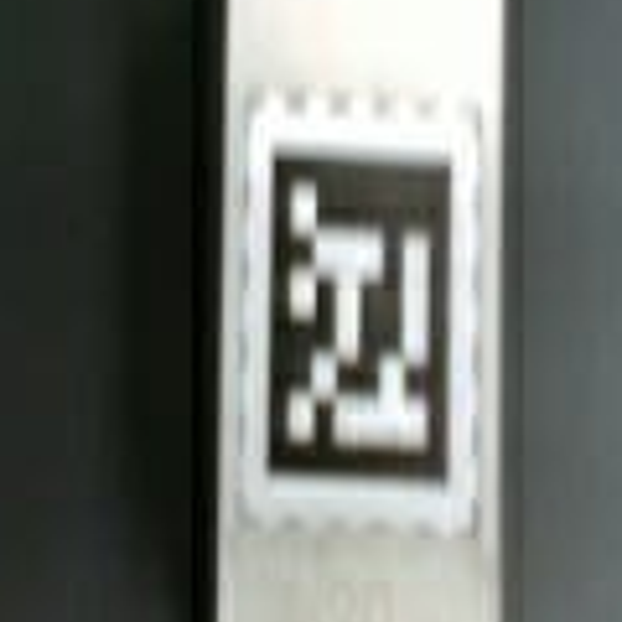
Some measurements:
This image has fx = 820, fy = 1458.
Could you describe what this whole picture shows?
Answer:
A blurry close-up shows a pale, upright strip running from top to bottom, with dark grey areas on either side. A black-and-white square-patterned marker with a white border is fixed to the strip. Below the marker, there are some faint marks near the bottom edge.
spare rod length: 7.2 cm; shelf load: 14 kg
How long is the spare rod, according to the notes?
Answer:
The spare rod is 7.2 cm long.
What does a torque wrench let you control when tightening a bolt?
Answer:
How much turning force is applied
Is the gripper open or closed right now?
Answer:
I can't tell, because no pair of gripper jaws can be clearly made out in this photo.
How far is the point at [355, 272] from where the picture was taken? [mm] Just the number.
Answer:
90
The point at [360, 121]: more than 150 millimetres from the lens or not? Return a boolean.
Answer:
false
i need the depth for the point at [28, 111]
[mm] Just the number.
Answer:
116
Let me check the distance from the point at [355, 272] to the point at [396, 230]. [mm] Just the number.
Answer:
5
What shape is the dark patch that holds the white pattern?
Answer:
An upright rectangle
